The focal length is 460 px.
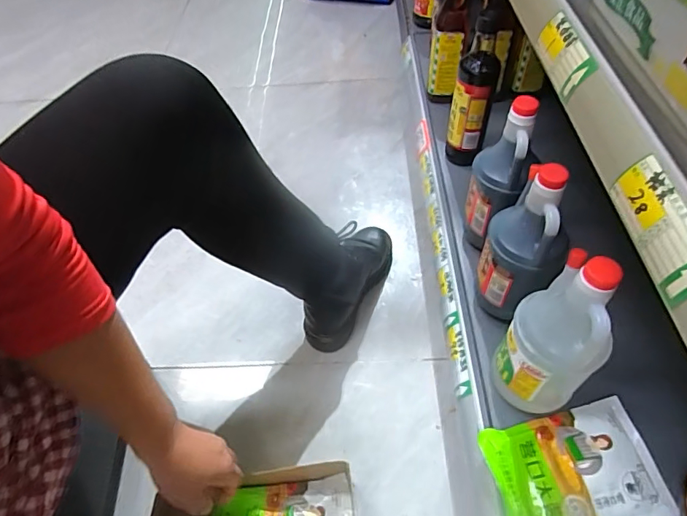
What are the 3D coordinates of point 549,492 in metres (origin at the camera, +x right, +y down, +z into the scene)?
(0.206, 0.233, 0.469)

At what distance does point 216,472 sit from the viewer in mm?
467

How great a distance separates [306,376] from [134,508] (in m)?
0.29

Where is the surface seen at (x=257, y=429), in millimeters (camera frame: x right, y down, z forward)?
(-127, 254, 696)

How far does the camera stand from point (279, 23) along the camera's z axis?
155.8 cm

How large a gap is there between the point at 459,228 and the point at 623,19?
39.1cm

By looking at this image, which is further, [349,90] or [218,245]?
[349,90]

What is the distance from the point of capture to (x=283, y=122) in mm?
1167

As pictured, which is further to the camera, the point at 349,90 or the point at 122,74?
the point at 349,90

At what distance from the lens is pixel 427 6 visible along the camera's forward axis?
3.227ft

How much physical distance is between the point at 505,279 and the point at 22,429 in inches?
18.97

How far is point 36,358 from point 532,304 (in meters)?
0.44

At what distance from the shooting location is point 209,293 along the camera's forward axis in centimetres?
84.1

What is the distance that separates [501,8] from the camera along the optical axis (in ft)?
2.07

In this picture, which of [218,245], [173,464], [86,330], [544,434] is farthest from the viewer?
[218,245]

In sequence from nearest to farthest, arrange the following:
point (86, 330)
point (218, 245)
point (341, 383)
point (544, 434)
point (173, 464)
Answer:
point (86, 330) < point (173, 464) < point (544, 434) < point (218, 245) < point (341, 383)

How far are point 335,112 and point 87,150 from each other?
719 millimetres

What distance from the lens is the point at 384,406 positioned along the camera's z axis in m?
0.70

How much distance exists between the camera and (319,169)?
104.0cm

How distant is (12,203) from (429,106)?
74.2 centimetres

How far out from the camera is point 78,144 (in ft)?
1.71

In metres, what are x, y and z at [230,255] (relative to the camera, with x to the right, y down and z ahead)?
(-0.147, -0.003, 0.604)

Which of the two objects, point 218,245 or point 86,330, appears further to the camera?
point 218,245
